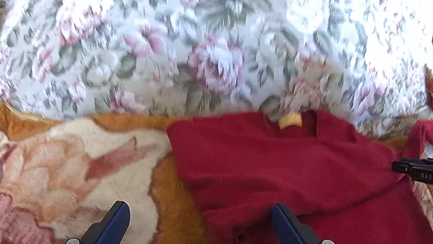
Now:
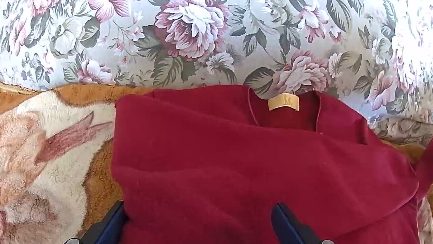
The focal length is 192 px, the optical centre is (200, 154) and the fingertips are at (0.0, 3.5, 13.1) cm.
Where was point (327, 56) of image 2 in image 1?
[318, 80]
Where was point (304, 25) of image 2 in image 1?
[299, 58]
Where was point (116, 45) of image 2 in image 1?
[152, 79]
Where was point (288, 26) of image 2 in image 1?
[288, 60]
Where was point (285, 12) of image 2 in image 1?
[284, 50]
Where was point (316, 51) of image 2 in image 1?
[310, 77]
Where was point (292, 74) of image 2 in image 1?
[293, 98]
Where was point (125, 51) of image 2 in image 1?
[161, 85]
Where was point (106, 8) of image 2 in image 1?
[143, 45]
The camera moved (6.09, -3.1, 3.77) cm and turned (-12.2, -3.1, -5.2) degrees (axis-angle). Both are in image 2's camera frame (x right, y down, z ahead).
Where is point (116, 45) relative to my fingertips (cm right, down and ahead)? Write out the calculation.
Match in image 1: (152, 79)
Lens distortion: too large to triangulate
Estimated depth: about 19.4 cm
Right of the camera: about -10.5 cm
Down from the camera: about -13.6 cm
From the fingertips = (right, down, depth) - fingertips = (-10.5, -13.6, 19.4) - (0.0, 3.5, 13.1) = (-10.5, -17.1, 6.3) cm
Would closing now pinch that exact spot? no
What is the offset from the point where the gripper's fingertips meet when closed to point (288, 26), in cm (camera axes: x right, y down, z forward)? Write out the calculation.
Match in image 1: (288, 60)
Lens distortion: too large to triangulate
Estimated depth: about 17.0 cm
Right of the camera: about 10.2 cm
Down from the camera: about -15.0 cm
From the fingertips = (right, down, depth) - fingertips = (10.2, -15.0, 17.0) - (0.0, 3.5, 13.1) = (10.2, -18.5, 3.9) cm
Would closing now pinch that exact spot? no
